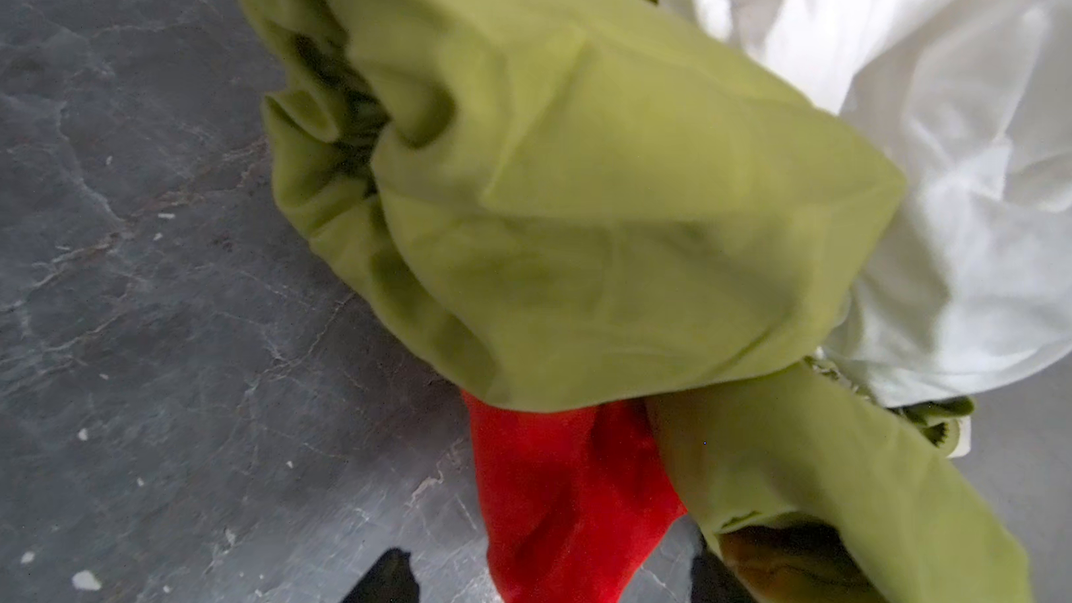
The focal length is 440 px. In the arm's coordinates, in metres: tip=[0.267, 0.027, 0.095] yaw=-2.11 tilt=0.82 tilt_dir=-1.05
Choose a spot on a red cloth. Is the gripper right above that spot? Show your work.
Red cloth: pixel (549, 498)
Going straight down, the gripper lands at: (500, 542)
Offset right in the picture ≈ 0.011 m
Offset up in the picture ≈ 0.010 m
Picture right, in the arm's axes = (cos(yaw), sin(yaw)) = (cos(-2.11), sin(-2.11)) = (-0.513, -0.858)
Picture up, in the arm's axes = (-sin(yaw), cos(yaw)) = (0.858, -0.513)
Move = offset right · picture right + offset up · picture up = 0.011 · (-0.513, -0.858) + 0.010 · (0.858, -0.513) = (0.003, -0.015) m
Target = tip + move = (0.267, 0.027) + (0.003, -0.015) = (0.270, 0.012) m
Length of the move = √(0.003² + (-0.015)²) = 0.015 m
Lined up (within 0.02 m)? 0.015 < 0.02, so yes
